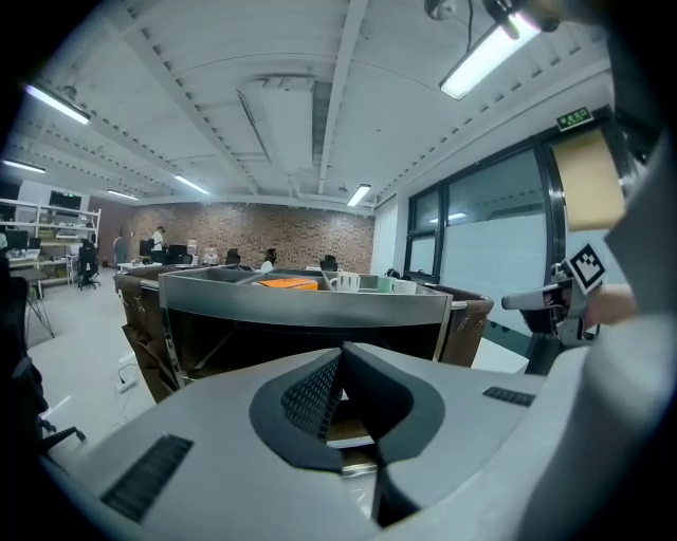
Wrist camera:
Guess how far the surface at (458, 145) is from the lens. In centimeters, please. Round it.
151 centimeters

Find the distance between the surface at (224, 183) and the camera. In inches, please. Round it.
129 inches

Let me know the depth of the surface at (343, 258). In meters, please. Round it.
4.52 meters

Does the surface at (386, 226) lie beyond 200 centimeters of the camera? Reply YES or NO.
YES

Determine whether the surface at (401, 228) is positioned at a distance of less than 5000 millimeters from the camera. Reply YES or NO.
YES

